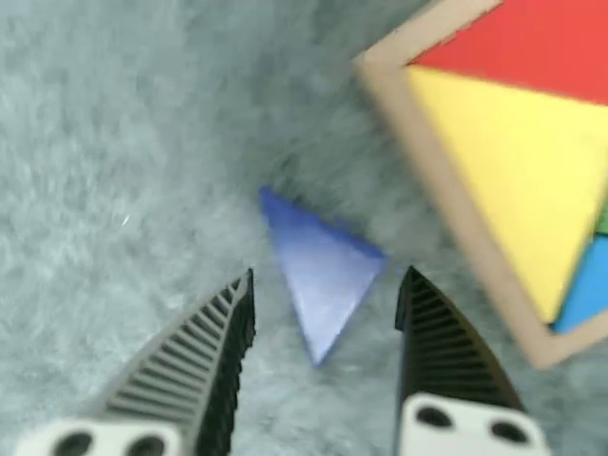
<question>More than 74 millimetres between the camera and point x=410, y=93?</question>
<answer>Yes</answer>
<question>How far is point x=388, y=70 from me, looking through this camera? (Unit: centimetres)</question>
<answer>12.3</answer>
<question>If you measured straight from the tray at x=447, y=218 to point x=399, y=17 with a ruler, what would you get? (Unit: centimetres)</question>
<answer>6.2</answer>
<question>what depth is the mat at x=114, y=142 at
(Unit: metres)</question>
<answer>0.143</answer>
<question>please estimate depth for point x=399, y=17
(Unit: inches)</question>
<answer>5.0</answer>
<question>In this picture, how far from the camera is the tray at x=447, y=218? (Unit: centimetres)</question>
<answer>13.5</answer>
